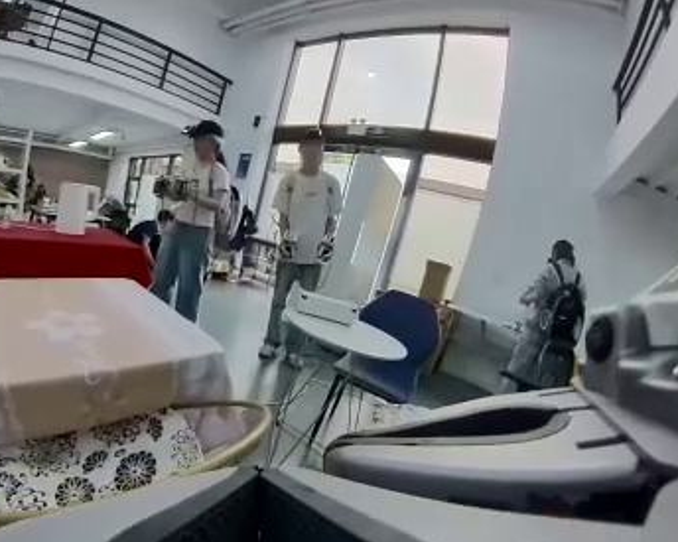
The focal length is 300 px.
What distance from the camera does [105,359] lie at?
42.4 cm

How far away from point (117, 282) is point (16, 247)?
1.417 feet

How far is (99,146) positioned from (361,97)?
480.7cm

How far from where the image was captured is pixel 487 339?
10.039 feet

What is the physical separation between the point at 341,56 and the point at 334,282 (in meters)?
3.82

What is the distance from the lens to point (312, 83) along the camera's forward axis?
184.71 inches

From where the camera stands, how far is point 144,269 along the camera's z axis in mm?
1131

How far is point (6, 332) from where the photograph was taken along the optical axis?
0.35m

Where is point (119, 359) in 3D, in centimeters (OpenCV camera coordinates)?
(-40.9, 16.0, 44.2)

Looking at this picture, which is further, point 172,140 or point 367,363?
point 172,140

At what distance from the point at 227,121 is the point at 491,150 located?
422.5 centimetres

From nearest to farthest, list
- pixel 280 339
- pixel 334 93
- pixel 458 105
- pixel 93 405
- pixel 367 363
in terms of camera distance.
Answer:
pixel 93 405 < pixel 367 363 < pixel 280 339 < pixel 458 105 < pixel 334 93

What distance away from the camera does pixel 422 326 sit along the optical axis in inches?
63.96

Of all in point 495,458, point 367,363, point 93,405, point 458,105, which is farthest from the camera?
point 458,105

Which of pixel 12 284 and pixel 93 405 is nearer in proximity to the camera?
pixel 93 405

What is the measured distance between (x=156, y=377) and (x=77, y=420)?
0.18m

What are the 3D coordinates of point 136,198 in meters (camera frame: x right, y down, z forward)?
(-3.871, -1.606, 5.019)

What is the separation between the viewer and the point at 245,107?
487.9cm

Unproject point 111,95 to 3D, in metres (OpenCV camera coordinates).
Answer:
(-3.003, -2.690, 3.228)

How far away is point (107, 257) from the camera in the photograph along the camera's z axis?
3.230ft

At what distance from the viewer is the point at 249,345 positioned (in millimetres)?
2387

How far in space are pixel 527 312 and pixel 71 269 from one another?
303.6 cm

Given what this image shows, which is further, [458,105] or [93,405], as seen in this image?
[458,105]
